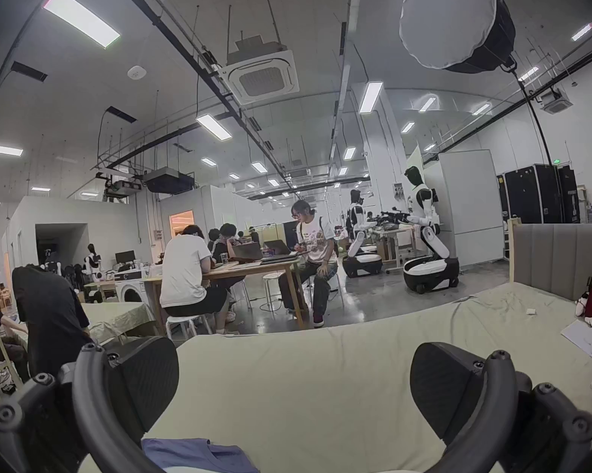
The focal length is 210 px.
The spot at pixel 245,150 lies at roughly 727 cm from the camera.
Measured from the camera, the spot at pixel 416,266 is 249 cm away.
The range from the camera to the spot at pixel 399,285 is 277 cm.
The real-world distance between the spot at pixel 348,64 and the spot at pixel 416,266 is approximately 398 cm.
Depth comparison of the spot at pixel 348,64 and the spot at pixel 282,153: the farther is the spot at pixel 282,153.
Along the camera's viewing axis, the spot at pixel 269,325 is 224 cm out.
